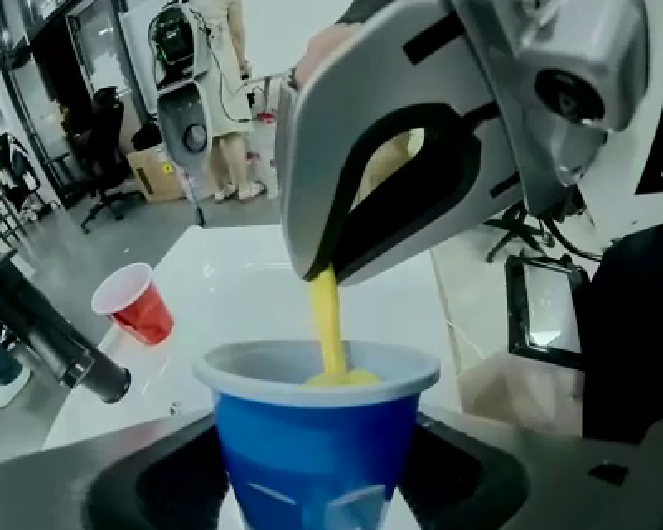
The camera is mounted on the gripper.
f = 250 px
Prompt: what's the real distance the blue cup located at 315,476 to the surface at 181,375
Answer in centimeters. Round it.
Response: About 25 cm.

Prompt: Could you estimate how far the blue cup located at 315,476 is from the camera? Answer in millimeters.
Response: About 44 mm.

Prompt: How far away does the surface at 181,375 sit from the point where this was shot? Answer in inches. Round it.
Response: About 9 in.

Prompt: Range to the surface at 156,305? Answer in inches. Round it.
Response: About 9 in.

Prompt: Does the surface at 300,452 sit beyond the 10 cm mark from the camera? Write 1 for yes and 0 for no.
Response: 0

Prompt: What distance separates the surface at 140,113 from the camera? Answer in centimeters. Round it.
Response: About 208 cm.

